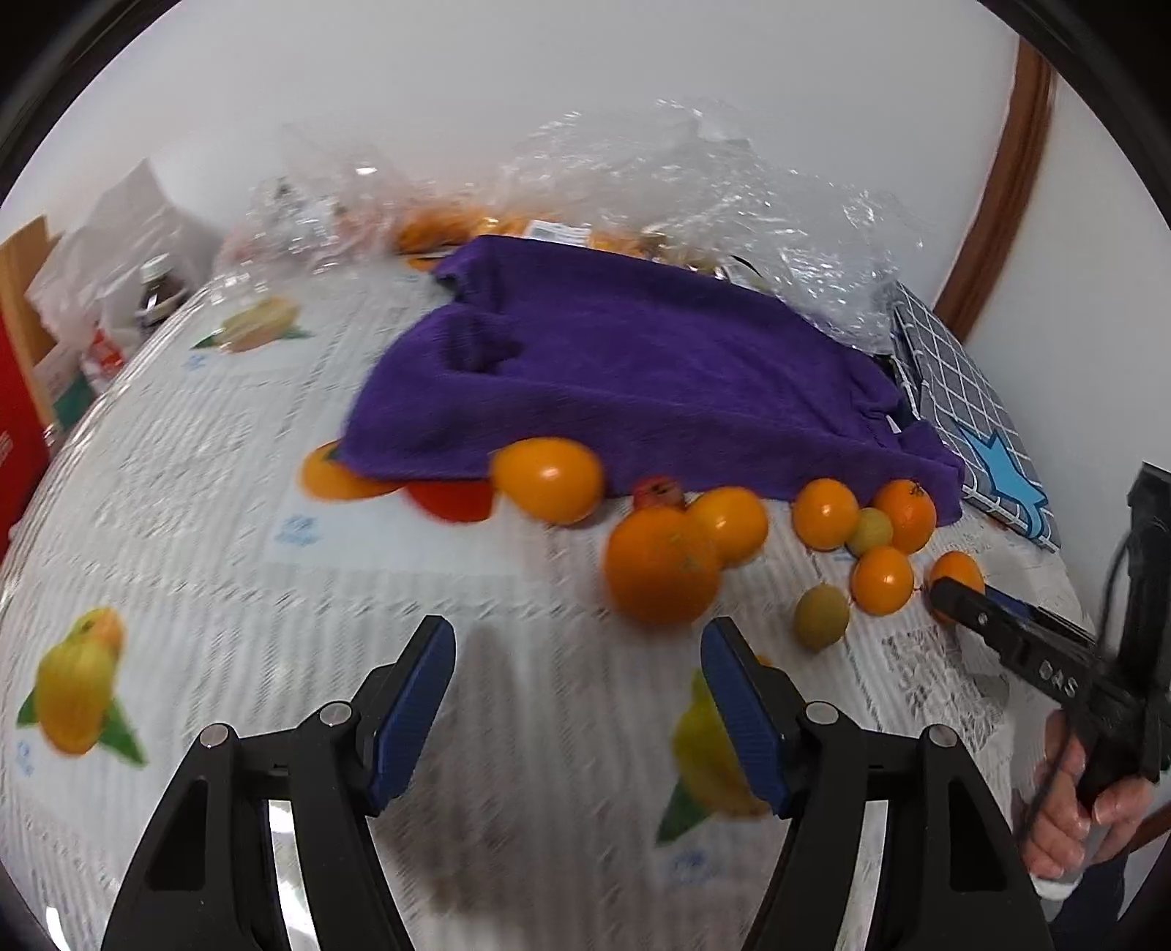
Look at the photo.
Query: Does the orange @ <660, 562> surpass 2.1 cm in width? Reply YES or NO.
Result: YES
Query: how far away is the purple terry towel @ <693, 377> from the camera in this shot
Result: The camera is 26.8 cm from the purple terry towel @ <693, 377>.
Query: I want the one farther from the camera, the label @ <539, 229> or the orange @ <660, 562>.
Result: The label is the more distant one.
